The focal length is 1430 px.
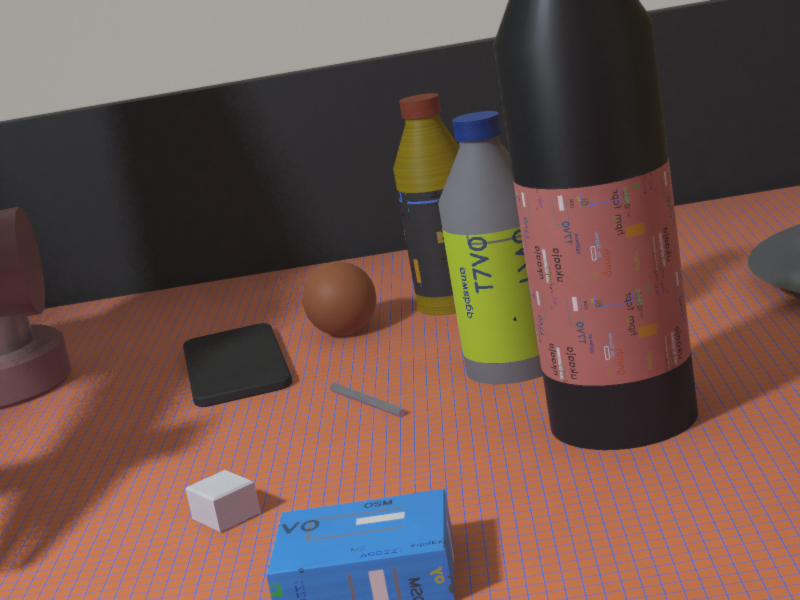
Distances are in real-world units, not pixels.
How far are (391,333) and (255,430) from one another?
0.181 meters

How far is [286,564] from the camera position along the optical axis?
0.685 metres

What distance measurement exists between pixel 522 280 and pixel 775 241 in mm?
270

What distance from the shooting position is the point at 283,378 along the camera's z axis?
100.7cm

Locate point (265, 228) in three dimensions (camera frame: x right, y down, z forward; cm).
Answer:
(-12.4, -6.6, 132.0)

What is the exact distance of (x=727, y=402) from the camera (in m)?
0.853

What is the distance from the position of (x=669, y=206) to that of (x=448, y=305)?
333mm

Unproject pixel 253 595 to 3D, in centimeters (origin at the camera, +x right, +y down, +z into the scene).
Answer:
(-7.4, 14.9, 72.3)

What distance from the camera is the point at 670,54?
4.172ft

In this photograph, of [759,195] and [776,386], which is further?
[759,195]

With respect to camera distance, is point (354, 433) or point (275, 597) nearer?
point (275, 597)

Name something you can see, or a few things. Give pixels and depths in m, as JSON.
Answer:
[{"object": "ball", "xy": [339, 298], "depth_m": 1.069}, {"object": "phone", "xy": [235, 365], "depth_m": 1.051}]

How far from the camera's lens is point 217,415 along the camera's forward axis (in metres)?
0.980

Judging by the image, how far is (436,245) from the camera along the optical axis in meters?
1.090

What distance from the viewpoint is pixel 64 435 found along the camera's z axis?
99.4cm

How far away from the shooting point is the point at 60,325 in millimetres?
1266

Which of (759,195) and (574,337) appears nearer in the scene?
(574,337)

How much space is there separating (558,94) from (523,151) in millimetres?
42
